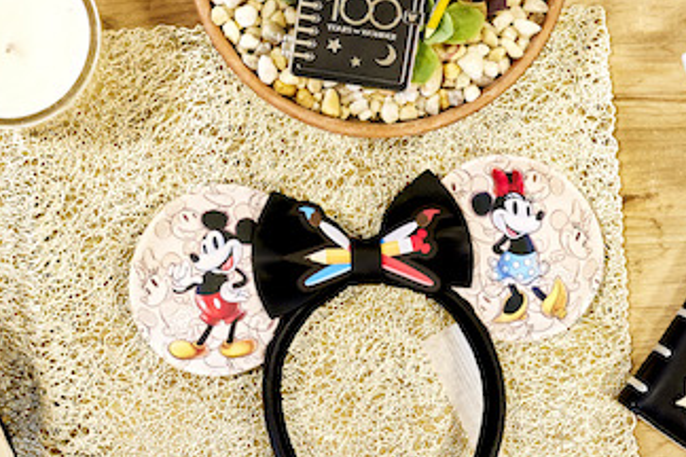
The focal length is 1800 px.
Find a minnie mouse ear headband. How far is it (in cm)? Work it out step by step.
Position in the image: (418, 244)
Edges: (134, 303), (600, 269)
Apparent size = sqrt((600 - 134)^2 + (303 - 269)^2) = 467 px
Real size ≈ 22.8 cm
Distance = focal length * real size / apparent size = 1800 * 22.8 / 467 = 87.9 cm
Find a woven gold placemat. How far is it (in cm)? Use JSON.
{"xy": [204, 439], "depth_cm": 88.7}
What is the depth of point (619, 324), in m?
0.89
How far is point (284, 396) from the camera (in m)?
0.89
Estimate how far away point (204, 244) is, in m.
0.88
